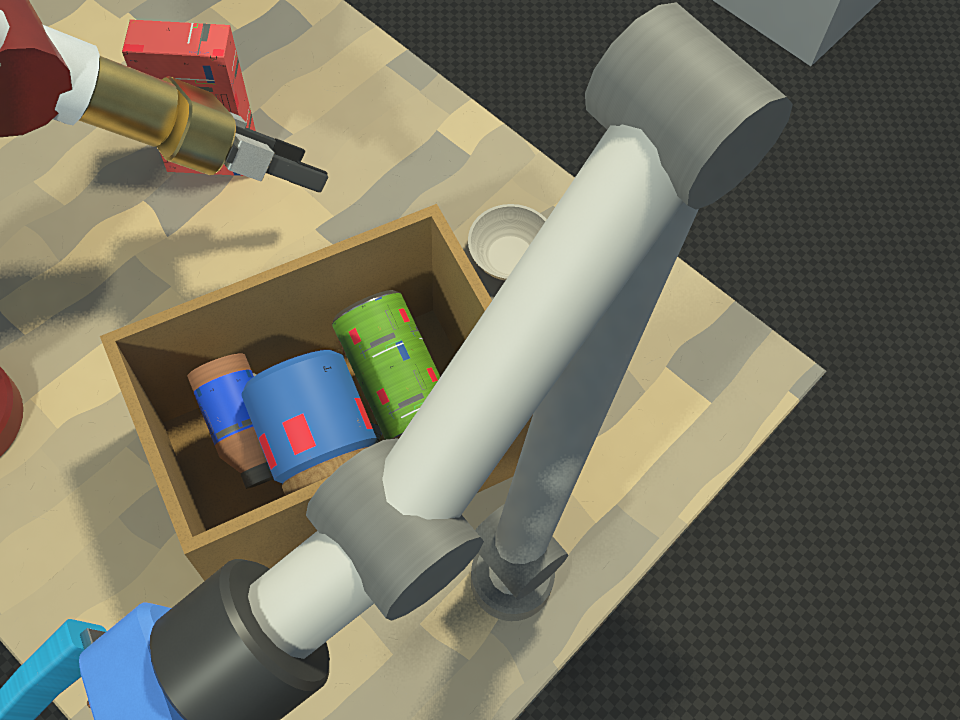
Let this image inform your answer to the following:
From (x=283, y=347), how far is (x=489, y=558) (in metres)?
0.293

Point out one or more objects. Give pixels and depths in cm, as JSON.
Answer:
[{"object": "bowl", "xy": [503, 237], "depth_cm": 112.5}, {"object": "can", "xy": [387, 358], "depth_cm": 91.4}]

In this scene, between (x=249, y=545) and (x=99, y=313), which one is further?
(x=99, y=313)

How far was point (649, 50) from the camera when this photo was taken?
1.357 feet

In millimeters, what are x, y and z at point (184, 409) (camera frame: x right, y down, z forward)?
(-277, 46, 1021)

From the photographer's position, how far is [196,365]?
964 mm

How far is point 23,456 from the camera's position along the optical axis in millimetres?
1007

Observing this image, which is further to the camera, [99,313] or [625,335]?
[99,313]

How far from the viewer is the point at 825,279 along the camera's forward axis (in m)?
1.954

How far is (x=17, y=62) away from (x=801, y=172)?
158.5 centimetres

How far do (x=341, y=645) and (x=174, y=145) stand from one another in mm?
444

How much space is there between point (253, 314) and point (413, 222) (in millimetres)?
159

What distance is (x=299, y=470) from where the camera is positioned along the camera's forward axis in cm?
84.3

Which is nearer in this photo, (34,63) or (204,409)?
(34,63)

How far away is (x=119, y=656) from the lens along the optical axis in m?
0.506

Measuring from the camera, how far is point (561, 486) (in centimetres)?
71.7

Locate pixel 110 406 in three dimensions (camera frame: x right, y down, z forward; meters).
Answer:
(-0.350, 0.044, 1.032)

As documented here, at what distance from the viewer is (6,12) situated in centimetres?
80.0
